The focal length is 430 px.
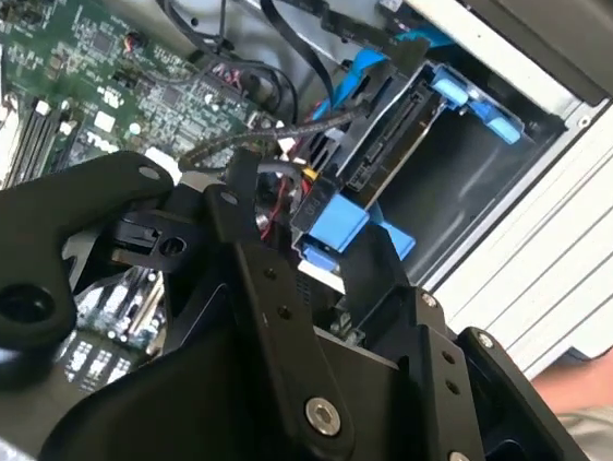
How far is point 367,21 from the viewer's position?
0.231 meters

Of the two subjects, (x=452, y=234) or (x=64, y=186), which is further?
(x=452, y=234)

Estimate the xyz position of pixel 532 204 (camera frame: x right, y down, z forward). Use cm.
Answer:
(20.1, -2.3, 38.6)

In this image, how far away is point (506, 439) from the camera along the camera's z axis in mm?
100

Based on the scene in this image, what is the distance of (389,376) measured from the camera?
94 mm

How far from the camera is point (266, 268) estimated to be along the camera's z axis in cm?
9.1

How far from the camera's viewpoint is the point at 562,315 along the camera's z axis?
17.53 inches

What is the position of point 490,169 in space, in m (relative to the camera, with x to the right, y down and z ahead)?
(0.100, -0.033, 0.236)

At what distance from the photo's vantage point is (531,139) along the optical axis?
20.4 cm

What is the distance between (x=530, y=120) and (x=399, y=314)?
132 millimetres

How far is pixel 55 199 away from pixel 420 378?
8.1 cm

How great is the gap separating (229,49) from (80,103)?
0.124m

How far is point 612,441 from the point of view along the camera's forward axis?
60.5cm

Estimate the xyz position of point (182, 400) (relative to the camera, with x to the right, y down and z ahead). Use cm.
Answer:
(-1.9, 2.6, 6.6)

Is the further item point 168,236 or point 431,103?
point 431,103

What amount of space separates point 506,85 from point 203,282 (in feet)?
0.536

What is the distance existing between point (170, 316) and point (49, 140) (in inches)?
10.88

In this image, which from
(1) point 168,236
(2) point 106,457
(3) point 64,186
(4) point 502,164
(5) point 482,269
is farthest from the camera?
(5) point 482,269

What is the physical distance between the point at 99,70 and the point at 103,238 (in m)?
0.269

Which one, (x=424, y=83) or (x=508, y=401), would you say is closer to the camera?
(x=508, y=401)

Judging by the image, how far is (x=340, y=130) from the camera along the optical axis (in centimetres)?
25.4

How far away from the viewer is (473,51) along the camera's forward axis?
6.82 inches

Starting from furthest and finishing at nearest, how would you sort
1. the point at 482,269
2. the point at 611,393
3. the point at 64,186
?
the point at 611,393, the point at 482,269, the point at 64,186
